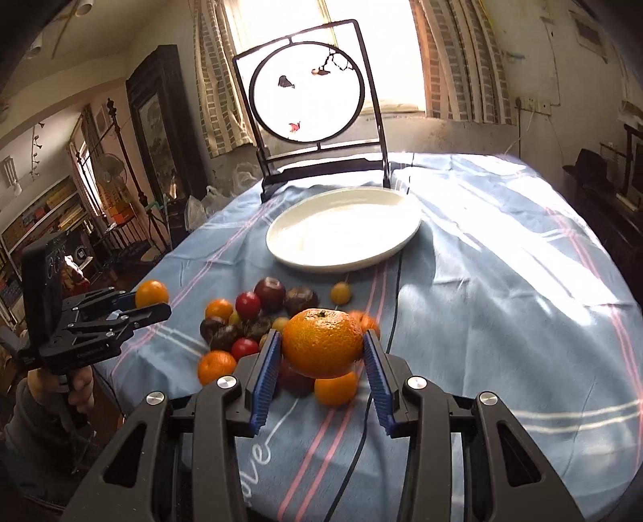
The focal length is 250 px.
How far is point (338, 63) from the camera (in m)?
0.446
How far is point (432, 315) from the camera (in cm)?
23.9
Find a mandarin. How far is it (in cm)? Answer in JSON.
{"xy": [323, 343], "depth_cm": 10.9}
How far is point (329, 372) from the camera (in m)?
0.109
